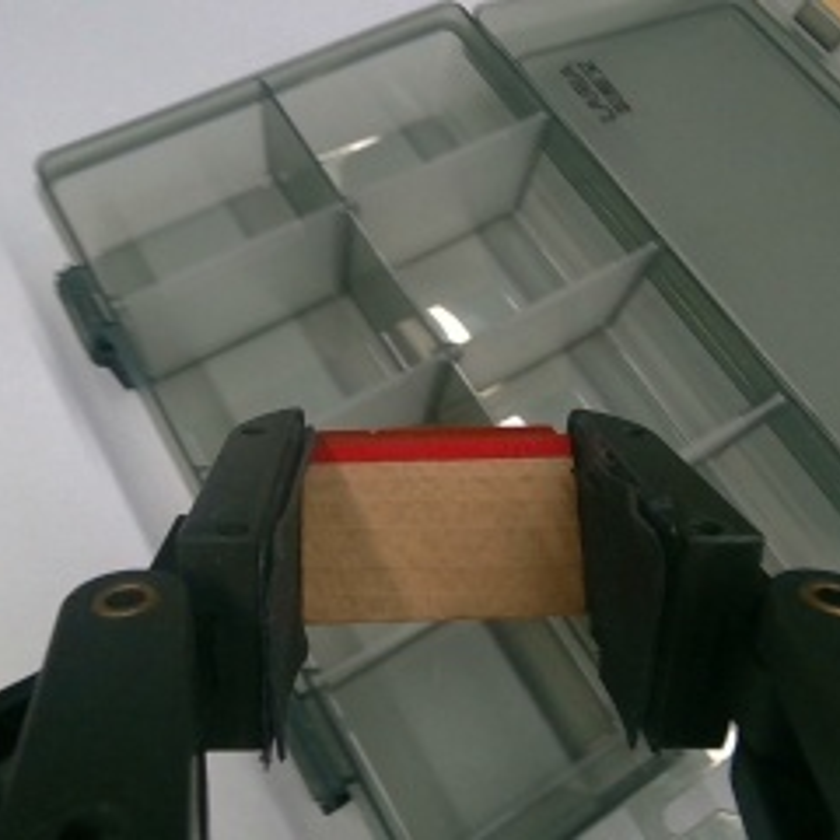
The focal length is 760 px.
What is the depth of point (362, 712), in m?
0.185
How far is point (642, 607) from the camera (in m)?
0.071
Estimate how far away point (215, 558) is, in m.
0.065
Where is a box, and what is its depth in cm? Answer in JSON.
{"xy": [624, 208], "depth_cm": 20.3}
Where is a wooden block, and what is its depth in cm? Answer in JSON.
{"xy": [439, 505], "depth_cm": 8.3}
